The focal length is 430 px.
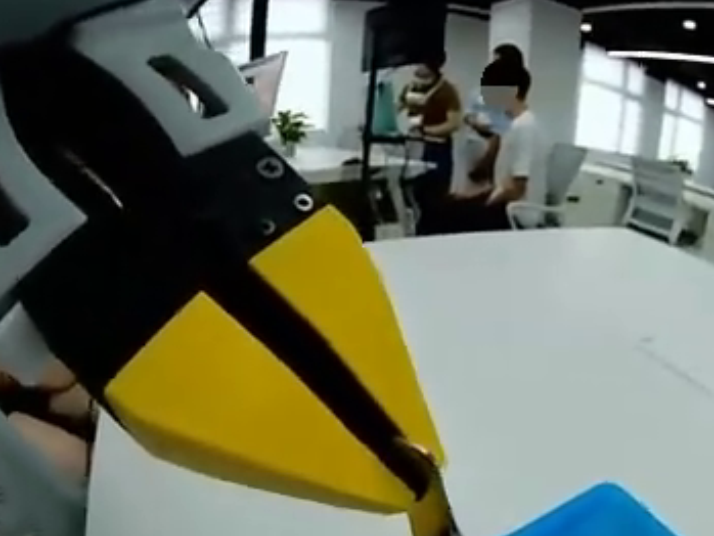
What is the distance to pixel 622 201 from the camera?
97.28 inches

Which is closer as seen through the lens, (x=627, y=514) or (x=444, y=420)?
(x=627, y=514)

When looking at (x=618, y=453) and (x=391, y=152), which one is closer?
(x=618, y=453)

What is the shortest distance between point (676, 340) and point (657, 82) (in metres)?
5.70

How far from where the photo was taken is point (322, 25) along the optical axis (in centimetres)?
377.5

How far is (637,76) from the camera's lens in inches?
165.18

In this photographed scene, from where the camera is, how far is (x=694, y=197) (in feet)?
7.08

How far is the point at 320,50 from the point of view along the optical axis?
383.6 centimetres

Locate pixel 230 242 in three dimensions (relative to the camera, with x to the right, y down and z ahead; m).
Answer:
(-0.021, -0.005, 0.069)

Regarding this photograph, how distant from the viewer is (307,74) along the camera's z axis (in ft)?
12.67

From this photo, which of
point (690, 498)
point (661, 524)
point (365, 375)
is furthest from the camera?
point (690, 498)

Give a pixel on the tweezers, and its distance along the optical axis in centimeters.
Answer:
(438, 528), 7.1 centimeters

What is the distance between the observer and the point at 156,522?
0.23 meters

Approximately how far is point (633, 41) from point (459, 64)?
200.1 cm

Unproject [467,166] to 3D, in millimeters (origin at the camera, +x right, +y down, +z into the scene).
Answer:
(585, -571, 2296)

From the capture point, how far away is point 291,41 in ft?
12.29

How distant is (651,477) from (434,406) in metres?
0.19

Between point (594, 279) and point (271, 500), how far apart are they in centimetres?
59.0
